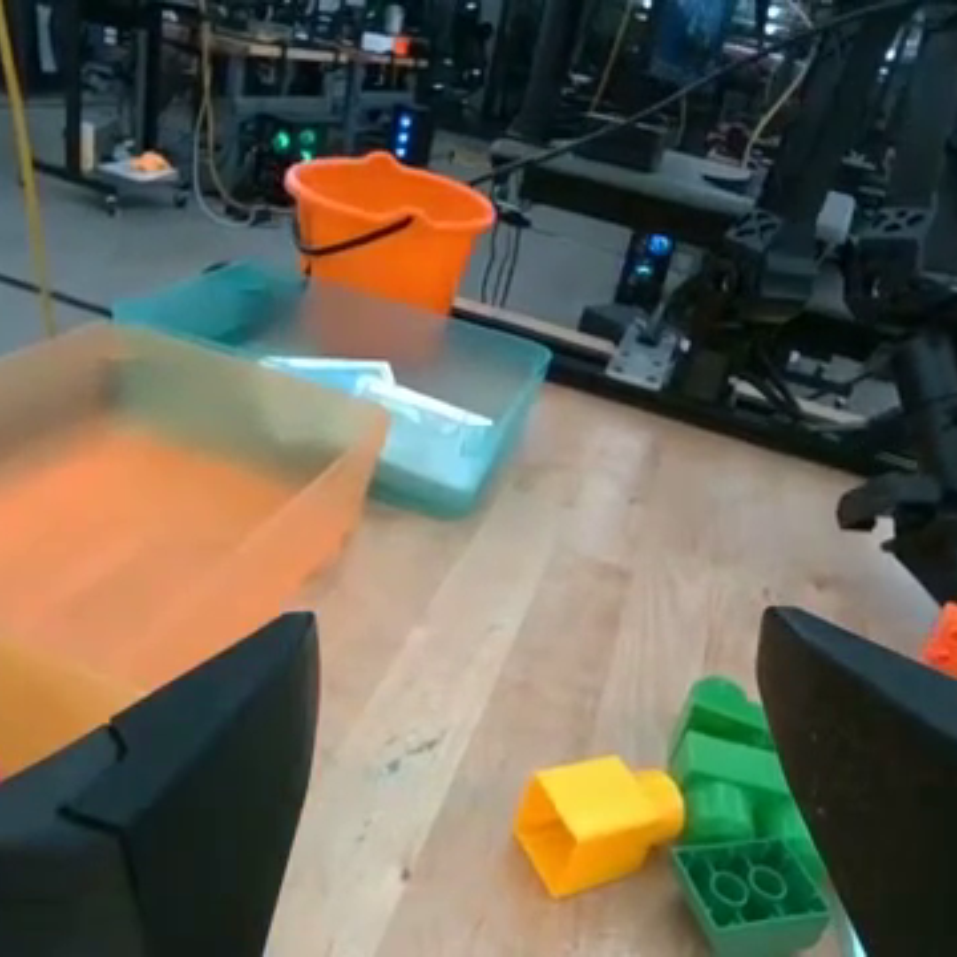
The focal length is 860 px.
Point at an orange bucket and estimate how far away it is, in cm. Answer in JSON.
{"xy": [392, 221], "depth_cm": 62.5}
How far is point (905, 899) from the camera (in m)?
0.078
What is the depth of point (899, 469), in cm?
70.6
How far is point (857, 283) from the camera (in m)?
0.571
